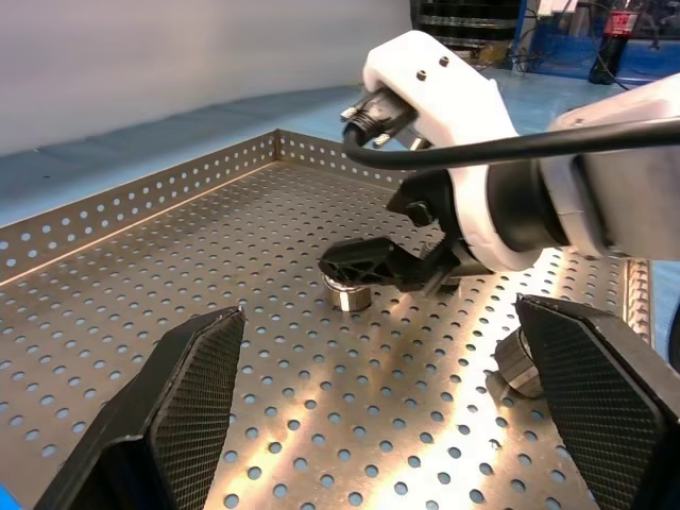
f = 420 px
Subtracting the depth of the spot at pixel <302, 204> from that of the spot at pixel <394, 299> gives -11 centimeters.
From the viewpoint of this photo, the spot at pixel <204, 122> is 59 centimeters away.
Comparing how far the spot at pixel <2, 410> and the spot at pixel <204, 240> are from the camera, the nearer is the spot at pixel <2, 410>.
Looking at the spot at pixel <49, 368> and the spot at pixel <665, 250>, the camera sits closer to the spot at pixel <665, 250>.
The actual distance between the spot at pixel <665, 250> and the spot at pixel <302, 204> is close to 31 centimeters.
